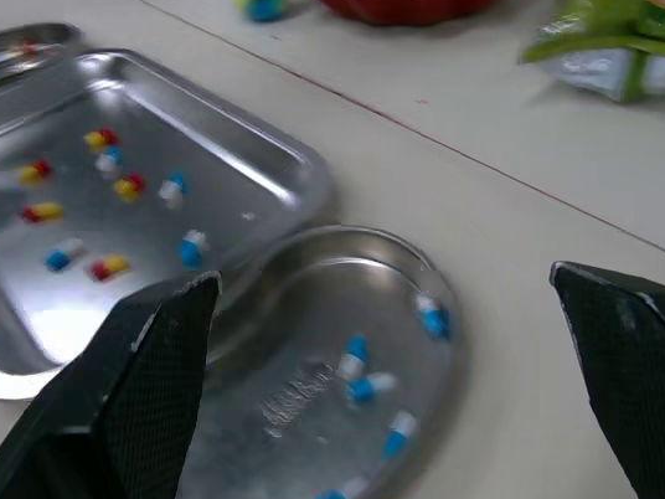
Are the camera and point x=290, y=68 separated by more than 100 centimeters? No
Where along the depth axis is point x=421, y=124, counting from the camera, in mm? 334 millimeters
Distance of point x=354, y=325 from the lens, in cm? 22.7 centimeters
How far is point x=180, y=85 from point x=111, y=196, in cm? 10.6 centimeters
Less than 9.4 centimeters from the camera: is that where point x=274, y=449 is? No
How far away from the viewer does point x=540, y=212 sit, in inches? 10.5 inches
